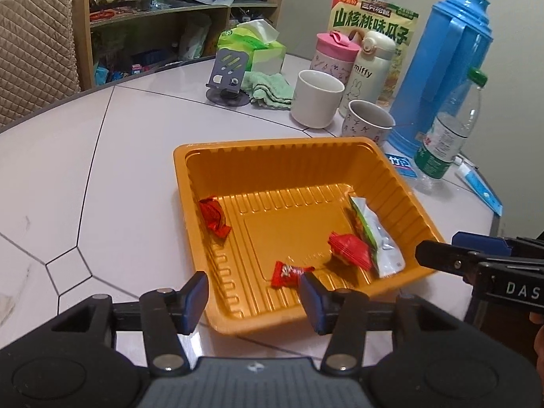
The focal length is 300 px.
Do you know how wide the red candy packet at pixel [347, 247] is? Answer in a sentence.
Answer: The true width of the red candy packet at pixel [347, 247] is 3.1 centimetres.
